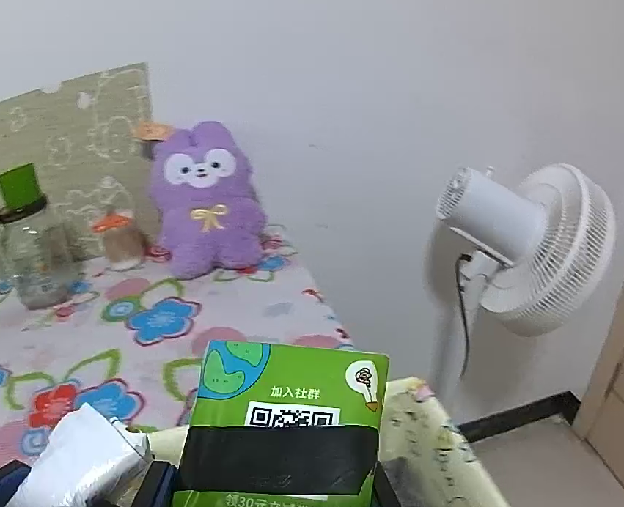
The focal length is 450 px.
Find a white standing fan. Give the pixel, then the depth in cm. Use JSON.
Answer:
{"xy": [532, 244], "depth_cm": 63.5}

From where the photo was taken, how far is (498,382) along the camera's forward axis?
1079 millimetres

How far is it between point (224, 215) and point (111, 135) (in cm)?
23.0

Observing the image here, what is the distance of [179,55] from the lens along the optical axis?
0.596 meters

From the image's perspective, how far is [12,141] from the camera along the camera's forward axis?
55.9cm

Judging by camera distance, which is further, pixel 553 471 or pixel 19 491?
pixel 553 471

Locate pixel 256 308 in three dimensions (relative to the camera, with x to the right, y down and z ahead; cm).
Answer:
(-6.1, 6.0, 48.9)

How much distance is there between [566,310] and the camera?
0.575 meters

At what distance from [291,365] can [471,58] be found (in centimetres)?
76.5

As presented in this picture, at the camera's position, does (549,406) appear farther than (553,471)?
Yes

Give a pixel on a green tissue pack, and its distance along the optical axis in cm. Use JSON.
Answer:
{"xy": [289, 481], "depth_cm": 9.4}

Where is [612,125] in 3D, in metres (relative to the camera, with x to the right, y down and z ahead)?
(0.682, -0.335, 0.843)

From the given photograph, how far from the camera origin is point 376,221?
2.593 feet

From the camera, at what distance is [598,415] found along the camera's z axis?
1.088 meters

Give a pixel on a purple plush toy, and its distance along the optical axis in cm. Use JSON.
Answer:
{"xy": [205, 202], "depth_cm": 56.0}

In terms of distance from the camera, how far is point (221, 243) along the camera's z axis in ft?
1.844

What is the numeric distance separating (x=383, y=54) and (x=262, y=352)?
671mm

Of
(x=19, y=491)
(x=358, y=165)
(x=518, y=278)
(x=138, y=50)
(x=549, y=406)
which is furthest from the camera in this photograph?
(x=549, y=406)

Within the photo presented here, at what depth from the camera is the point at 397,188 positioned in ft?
2.545

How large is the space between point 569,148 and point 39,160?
0.977m
